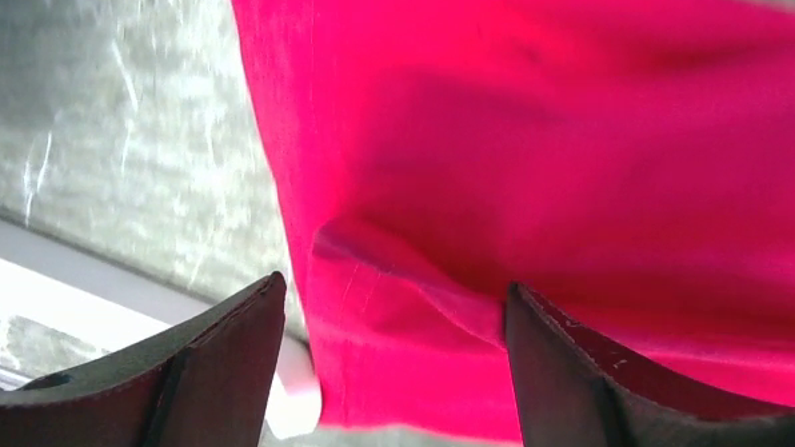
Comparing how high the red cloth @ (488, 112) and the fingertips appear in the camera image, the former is higher.
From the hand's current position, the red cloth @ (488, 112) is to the right.
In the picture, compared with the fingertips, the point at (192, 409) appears lower.
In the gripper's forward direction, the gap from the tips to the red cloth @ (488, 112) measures 25 mm.
